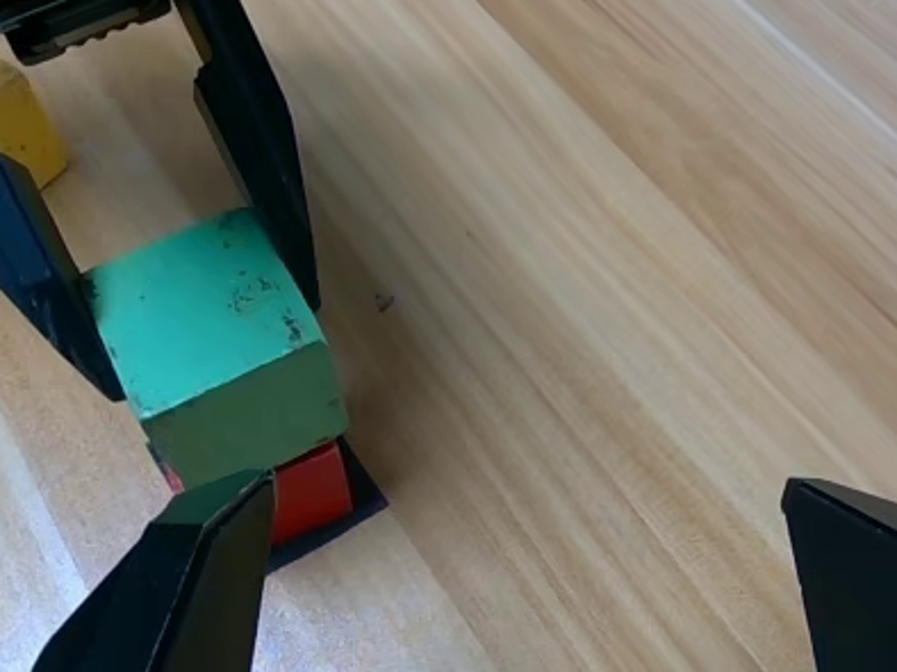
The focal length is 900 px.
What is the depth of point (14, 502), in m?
0.253
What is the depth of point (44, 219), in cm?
17.9
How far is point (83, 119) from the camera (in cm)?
31.9
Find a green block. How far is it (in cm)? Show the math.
Pixel: (206, 324)
Opposite edges: (125, 393), (311, 313)
Size in the image = √((311 - 125)² + (393 - 313)²) = 202 px
Real size ≈ 4.0 cm
Depth = focal length × real size / size in the image = 900 × 4.0 / 202 = 17.8 cm
